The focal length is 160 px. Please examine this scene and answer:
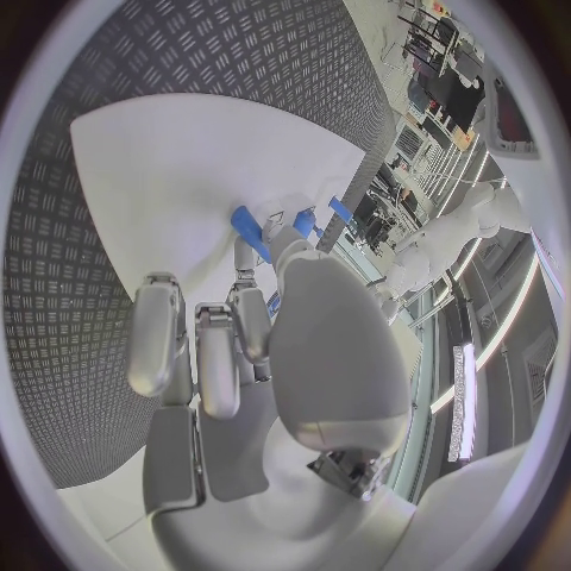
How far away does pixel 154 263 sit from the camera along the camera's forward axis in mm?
81

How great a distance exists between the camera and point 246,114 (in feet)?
0.231

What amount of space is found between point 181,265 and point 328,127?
174 mm

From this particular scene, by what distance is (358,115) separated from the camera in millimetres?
154

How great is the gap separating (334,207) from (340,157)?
0.239ft

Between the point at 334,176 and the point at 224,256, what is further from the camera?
the point at 334,176

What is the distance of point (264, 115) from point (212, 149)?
3.8 cm

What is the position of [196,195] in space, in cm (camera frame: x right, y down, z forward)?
(-4.9, -4.2, 8.1)

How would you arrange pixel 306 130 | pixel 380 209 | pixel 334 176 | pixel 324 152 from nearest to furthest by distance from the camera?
pixel 306 130 < pixel 324 152 < pixel 334 176 < pixel 380 209

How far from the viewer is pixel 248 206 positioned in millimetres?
121

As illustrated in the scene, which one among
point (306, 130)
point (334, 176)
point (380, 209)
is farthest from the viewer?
point (380, 209)

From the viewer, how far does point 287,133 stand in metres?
0.101

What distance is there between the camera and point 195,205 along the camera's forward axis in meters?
0.084

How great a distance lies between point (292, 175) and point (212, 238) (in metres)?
0.088

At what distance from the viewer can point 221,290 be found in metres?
0.167

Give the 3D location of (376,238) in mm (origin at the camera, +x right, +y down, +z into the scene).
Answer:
(1114, -424, 1615)

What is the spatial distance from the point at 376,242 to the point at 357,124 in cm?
179.9

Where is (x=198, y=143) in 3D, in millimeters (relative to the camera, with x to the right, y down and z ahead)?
(-41, -57, 62)

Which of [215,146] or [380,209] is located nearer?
[215,146]

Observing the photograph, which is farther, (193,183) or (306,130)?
(306,130)

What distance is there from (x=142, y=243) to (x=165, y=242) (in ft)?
0.050

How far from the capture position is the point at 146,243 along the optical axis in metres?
0.071

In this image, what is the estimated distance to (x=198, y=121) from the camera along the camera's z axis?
5.5cm
